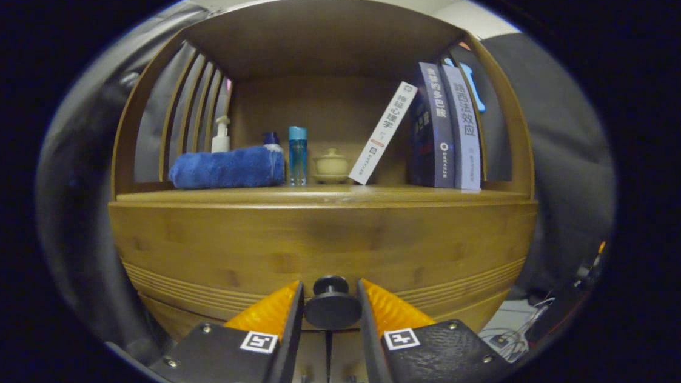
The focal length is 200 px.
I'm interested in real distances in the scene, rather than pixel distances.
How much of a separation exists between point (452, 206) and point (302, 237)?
0.436 feet

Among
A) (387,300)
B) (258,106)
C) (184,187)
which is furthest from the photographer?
(258,106)

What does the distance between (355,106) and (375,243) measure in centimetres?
47.6

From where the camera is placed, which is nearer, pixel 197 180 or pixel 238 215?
pixel 238 215

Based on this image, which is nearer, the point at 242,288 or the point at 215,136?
the point at 242,288

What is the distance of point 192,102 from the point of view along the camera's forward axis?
0.272m

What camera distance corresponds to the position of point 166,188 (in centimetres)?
22.7

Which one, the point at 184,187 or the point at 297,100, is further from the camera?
the point at 297,100

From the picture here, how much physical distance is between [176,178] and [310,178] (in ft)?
0.978

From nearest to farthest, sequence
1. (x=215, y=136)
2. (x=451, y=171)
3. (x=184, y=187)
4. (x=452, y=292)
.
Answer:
(x=452, y=292)
(x=184, y=187)
(x=451, y=171)
(x=215, y=136)

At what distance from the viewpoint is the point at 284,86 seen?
476 millimetres

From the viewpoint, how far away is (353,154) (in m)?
0.513

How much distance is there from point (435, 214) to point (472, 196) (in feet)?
0.183

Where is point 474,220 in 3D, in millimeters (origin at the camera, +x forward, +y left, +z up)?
(162, -133, -29)

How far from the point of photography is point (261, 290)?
14.2 centimetres

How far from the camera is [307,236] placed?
0.147m

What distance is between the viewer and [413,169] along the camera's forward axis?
424 mm

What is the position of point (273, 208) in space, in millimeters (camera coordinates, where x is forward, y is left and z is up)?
(143, 51, -14)

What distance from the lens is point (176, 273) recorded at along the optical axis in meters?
0.128

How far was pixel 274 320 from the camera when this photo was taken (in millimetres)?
80

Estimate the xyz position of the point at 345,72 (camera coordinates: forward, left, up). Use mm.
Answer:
(479, -21, 400)

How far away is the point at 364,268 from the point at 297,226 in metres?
0.068

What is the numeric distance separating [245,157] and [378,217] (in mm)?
206
